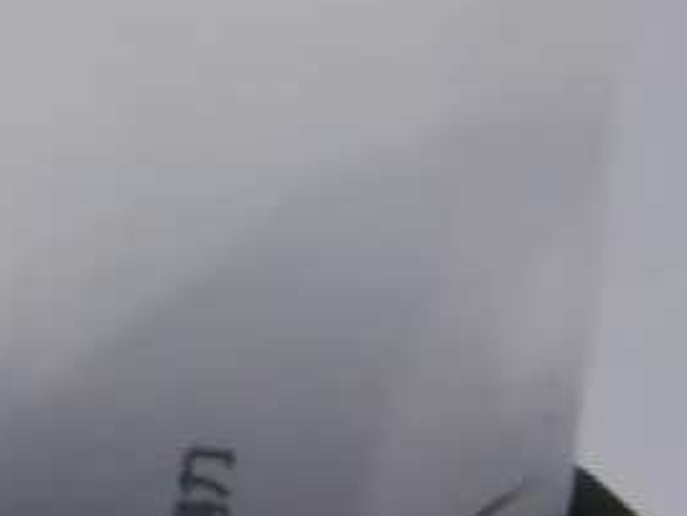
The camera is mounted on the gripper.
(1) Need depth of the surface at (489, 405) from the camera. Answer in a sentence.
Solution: The surface at (489, 405) appears at a camera distance of 10 centimetres.
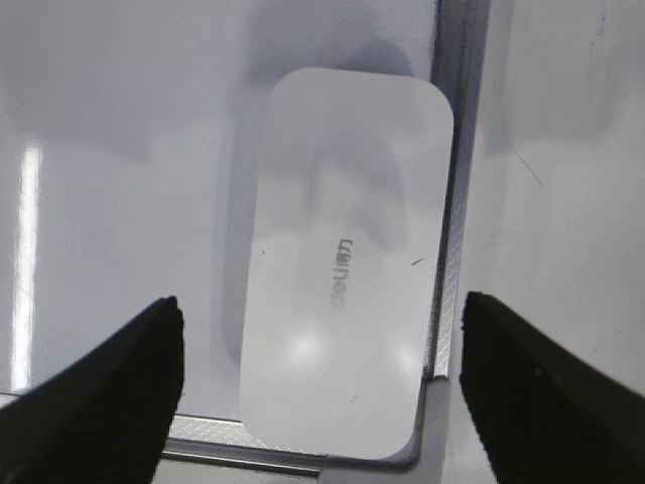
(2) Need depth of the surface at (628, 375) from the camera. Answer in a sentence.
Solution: The surface at (628, 375) appears at a camera distance of 19 centimetres.
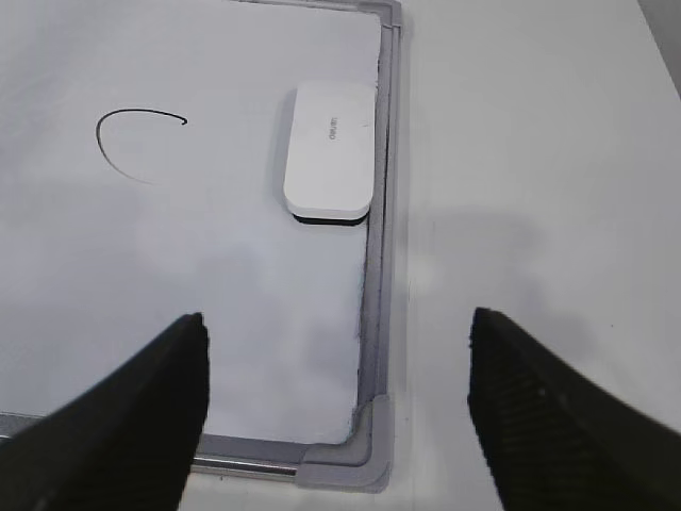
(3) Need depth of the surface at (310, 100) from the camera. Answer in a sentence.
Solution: The surface at (310, 100) appears at a camera distance of 40 centimetres.
